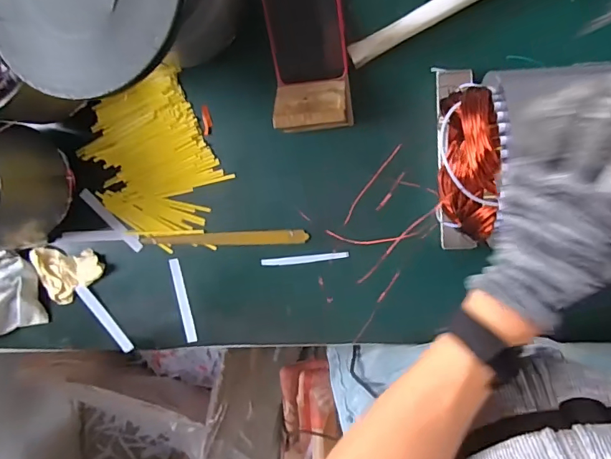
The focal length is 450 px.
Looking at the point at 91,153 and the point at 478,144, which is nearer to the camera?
the point at 478,144

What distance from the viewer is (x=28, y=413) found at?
1.269m

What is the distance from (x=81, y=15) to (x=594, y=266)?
444 mm

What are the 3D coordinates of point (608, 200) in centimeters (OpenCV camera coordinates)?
(18.2, -1.8, 26.8)

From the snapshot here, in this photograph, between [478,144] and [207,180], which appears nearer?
[478,144]

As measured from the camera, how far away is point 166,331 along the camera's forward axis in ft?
1.992

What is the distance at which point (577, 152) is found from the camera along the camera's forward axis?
0.268 meters

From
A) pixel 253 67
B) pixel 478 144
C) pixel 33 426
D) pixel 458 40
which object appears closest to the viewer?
pixel 478 144

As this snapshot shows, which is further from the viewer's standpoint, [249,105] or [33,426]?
[33,426]

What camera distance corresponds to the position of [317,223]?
1.841 ft

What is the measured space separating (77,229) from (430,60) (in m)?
0.514

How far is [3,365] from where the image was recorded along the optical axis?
1.176 meters

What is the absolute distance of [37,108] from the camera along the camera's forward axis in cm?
59.0

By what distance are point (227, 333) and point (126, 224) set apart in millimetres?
192

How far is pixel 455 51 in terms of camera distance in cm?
50.1

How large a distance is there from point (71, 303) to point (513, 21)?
643 mm

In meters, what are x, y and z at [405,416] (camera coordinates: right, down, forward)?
(0.065, 0.120, 0.306)

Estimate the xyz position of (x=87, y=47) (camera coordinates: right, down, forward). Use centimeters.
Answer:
(-19.1, -16.1, 39.1)

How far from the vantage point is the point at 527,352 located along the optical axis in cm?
39.2

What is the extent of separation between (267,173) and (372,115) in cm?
14.6

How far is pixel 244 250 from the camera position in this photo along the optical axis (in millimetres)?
579

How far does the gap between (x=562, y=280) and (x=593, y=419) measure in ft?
0.334

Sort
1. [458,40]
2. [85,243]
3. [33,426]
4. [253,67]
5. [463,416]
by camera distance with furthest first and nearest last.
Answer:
[33,426], [85,243], [253,67], [458,40], [463,416]
